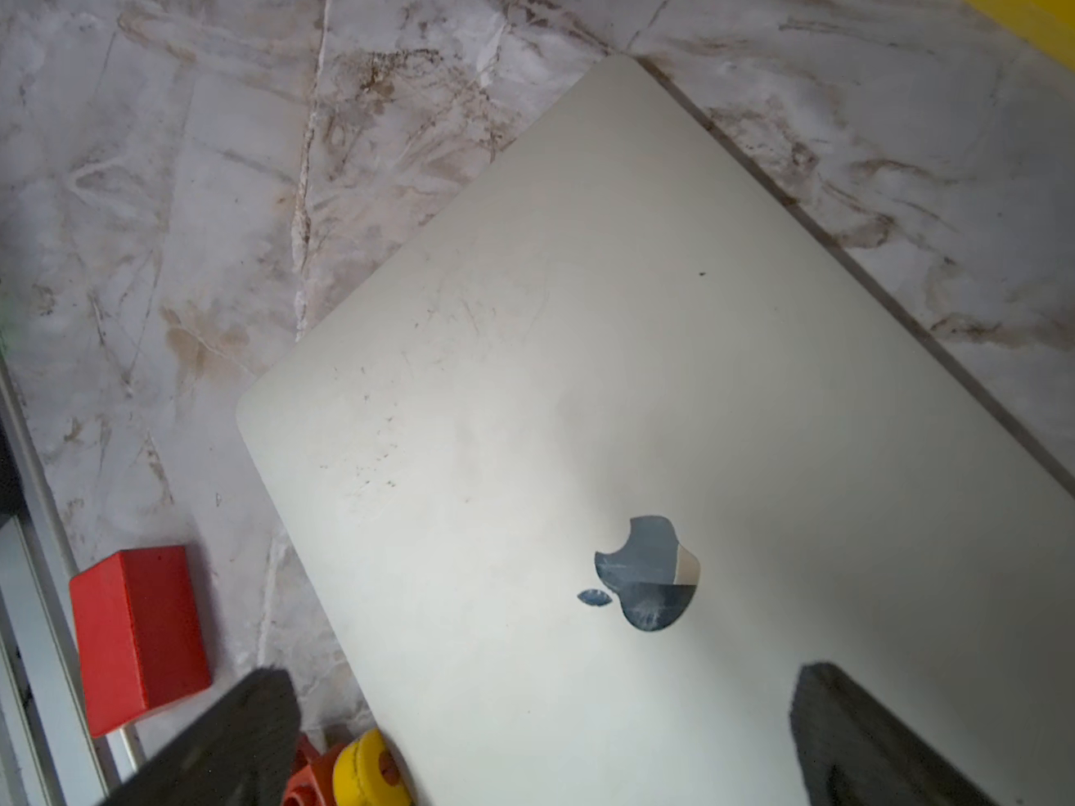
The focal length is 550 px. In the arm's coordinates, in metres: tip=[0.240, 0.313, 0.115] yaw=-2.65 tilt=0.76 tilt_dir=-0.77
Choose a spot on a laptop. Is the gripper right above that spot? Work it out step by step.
Laptop: at (631, 473)
Going straight down, the gripper lands at: (629, 616)
Error right in the image ≈ 0.002 m
Error up in the image ≈ 0.043 m
Image right, in the arm's axes = (cos(yaw), sin(yaw)) = (cos(-2.65), sin(-2.65)) = (-0.882, -0.472)
Image up, in the arm's axes = (-sin(yaw), cos(yaw)) = (0.472, -0.882)
Move = error right × image right + error up × image up = 0.002 × (-0.882, -0.472) + 0.043 × (0.472, -0.882) = (0.019, -0.039) m
Goal = tip + move = (0.240, 0.313) + (0.019, -0.039) = (0.259, 0.274) m
Length of the move = √(0.019² + (-0.039)²) = 0.043 m
Lined up (within 0.02 m)? 0.043 ≥ 0.02, so no
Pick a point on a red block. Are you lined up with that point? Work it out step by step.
Red block: at (135, 613)
Going straight down, the gripper lands at: (629, 616)
Error right in the image ≈ -0.190 m
Error up in the image ≈ -0.005 m
Image right, in the arm's axes = (cos(yaw), sin(yaw)) = (cos(-2.65), sin(-2.65)) = (-0.882, -0.472)
Image up, in the arm's axes = (-sin(yaw), cos(yaw)) = (0.472, -0.882)
Move = error right × image right + error up × image up = -0.190 × (-0.882, -0.472) + (-0.005) × (0.472, -0.882) = (0.165, 0.094) m
Goal = tip + move = (0.240, 0.313) + (0.165, 0.094) = (0.405, 0.407) m
Length of the move = √(0.165² + 0.094²) = 0.190 m
Lined up (within 0.02 m)? 0.190 ≥ 0.02, so no
